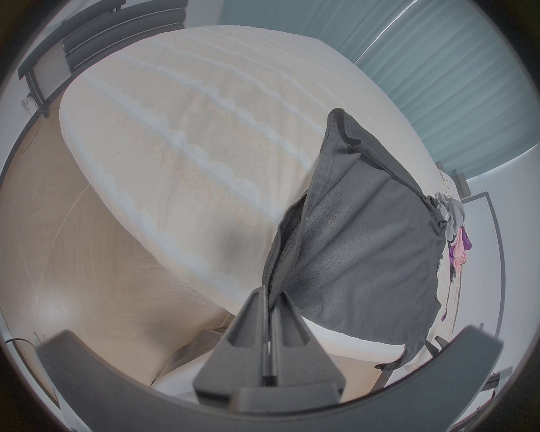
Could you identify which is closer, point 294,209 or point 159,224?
point 159,224

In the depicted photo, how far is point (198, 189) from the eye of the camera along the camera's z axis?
0.378 ft

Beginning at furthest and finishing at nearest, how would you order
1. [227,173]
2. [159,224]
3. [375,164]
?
[375,164], [227,173], [159,224]

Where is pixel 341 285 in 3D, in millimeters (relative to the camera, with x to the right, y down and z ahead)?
(79, 76, 142)

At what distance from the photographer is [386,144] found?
0.948 feet

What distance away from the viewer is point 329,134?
0.620ft

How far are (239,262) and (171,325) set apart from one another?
1.831ft

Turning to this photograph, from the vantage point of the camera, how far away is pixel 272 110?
16.9cm

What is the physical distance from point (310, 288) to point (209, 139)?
17.5 centimetres

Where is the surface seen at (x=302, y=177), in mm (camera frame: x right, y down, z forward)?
(36, -42, 156)

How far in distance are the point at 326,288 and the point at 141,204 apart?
19.1cm

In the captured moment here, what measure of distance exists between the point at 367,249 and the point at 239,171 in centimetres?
17.4

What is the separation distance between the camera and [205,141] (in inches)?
4.98

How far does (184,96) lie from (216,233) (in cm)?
16.5

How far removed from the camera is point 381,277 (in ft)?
0.533

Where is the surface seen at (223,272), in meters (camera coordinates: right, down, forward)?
(-0.037, 0.045, 0.110)

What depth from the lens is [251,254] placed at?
0.391 ft

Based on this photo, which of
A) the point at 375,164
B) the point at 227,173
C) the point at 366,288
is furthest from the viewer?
the point at 375,164

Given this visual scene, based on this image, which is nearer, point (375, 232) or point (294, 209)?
point (294, 209)

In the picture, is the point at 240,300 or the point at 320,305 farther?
the point at 320,305

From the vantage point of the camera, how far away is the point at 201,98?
0.440ft

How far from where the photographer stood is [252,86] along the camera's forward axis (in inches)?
6.63

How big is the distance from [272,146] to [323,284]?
157 mm
